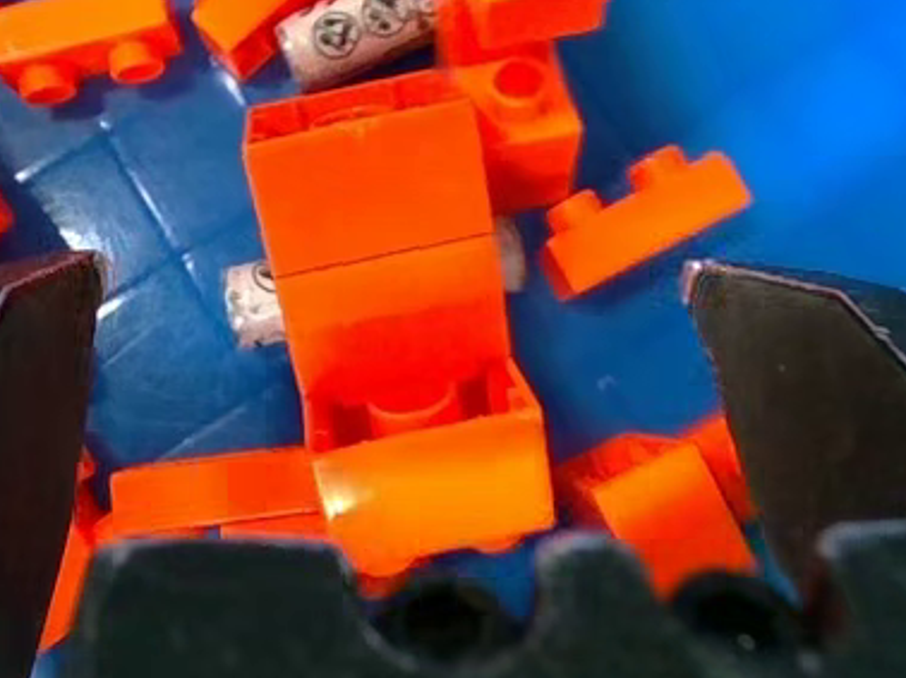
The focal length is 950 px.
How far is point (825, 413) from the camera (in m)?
0.081
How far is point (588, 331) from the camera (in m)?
0.147
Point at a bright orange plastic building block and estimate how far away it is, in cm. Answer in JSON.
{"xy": [681, 197], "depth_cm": 13.9}
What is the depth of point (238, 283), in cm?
14.1
